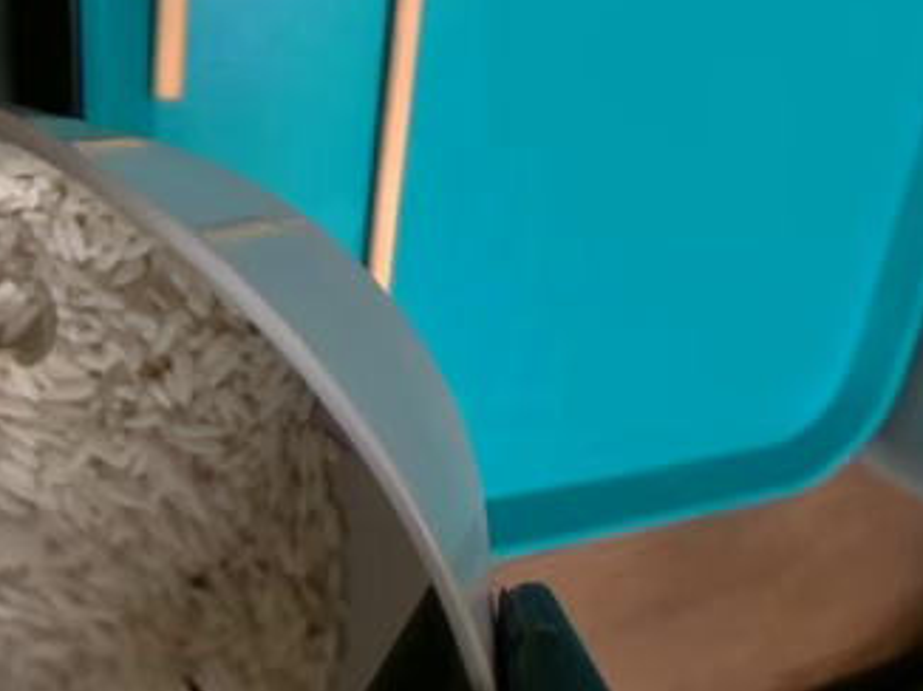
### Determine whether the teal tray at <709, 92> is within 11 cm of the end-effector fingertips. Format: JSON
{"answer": false}

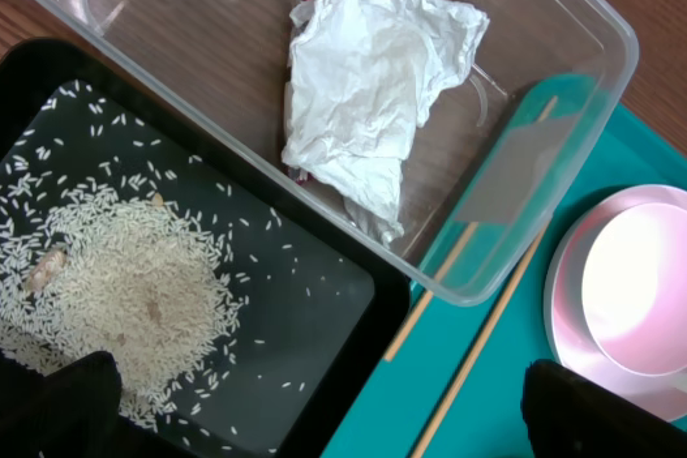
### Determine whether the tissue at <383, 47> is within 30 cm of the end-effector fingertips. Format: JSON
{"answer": true}

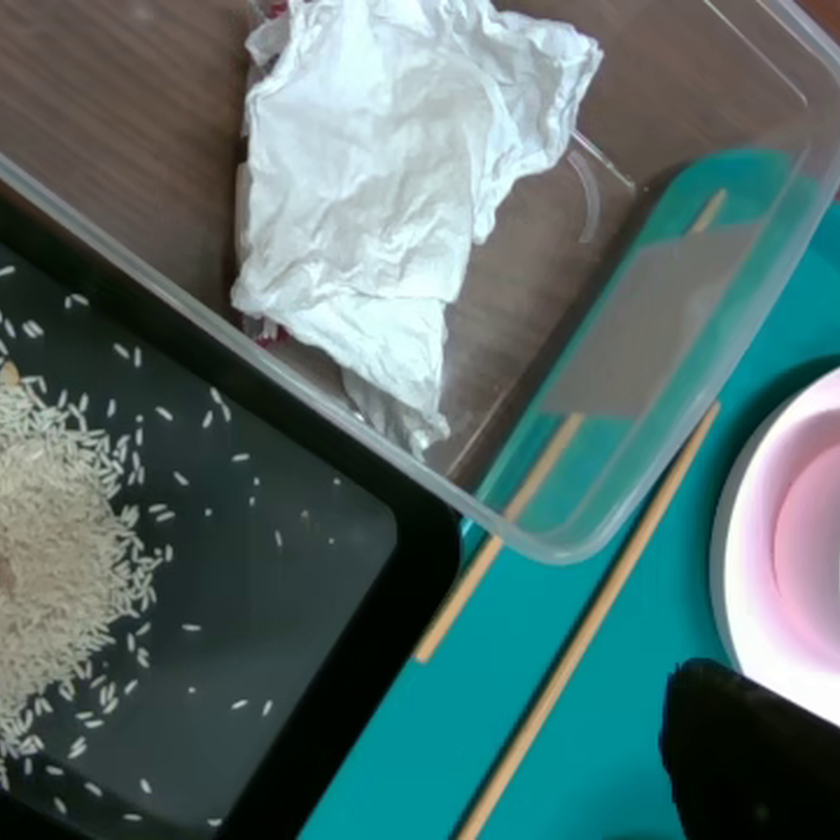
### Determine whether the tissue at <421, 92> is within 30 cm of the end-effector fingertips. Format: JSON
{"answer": true}

